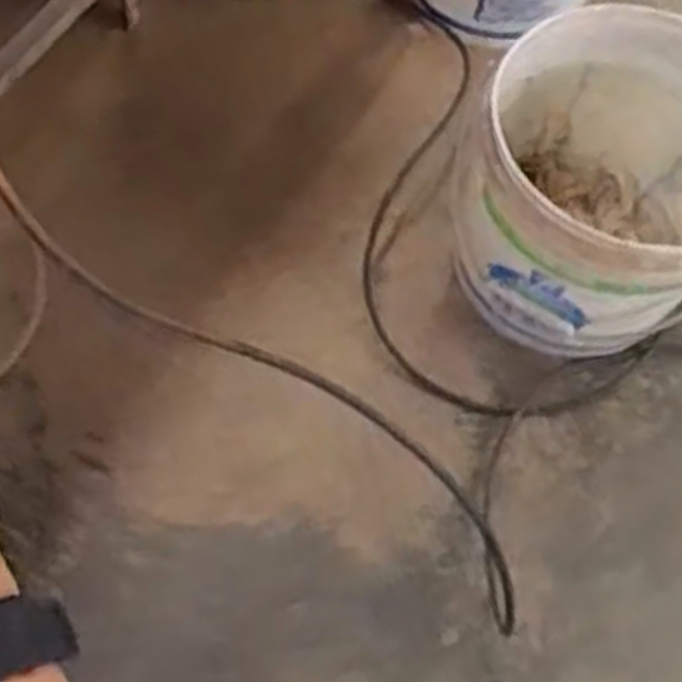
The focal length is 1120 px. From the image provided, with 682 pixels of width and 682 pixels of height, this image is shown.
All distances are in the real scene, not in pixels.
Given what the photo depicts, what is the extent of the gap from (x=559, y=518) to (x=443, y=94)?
1.845 feet

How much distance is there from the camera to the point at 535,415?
4.312 feet

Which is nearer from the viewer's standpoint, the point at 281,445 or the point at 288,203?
the point at 281,445

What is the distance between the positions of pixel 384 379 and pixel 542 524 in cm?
23.2

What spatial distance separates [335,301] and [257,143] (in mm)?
256

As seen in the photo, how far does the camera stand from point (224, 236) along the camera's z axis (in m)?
1.414

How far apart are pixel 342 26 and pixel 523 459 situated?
0.638m

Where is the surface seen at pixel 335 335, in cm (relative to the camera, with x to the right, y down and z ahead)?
(-0.7, -0.7, 135.2)

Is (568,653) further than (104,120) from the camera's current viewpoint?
No

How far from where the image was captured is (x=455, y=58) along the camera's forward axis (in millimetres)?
1511

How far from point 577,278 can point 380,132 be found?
41.5cm

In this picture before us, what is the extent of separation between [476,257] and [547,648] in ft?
1.501

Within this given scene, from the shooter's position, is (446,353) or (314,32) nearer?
(446,353)

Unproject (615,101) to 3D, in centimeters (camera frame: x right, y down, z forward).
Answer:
(33.2, -29.2, 139.0)

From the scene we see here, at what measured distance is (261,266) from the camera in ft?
4.542

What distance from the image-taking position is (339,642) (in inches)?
46.94

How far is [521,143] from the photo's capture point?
1382 millimetres

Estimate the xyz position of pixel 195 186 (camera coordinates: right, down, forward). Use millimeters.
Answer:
(-189, -200, 1441)

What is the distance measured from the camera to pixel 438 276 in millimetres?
1398

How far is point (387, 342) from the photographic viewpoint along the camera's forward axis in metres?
1.352

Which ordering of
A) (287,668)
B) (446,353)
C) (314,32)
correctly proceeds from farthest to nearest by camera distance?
(314,32) → (446,353) → (287,668)

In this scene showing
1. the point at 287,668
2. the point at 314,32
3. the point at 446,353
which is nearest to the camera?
the point at 287,668

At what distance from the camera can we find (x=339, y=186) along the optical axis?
1450mm
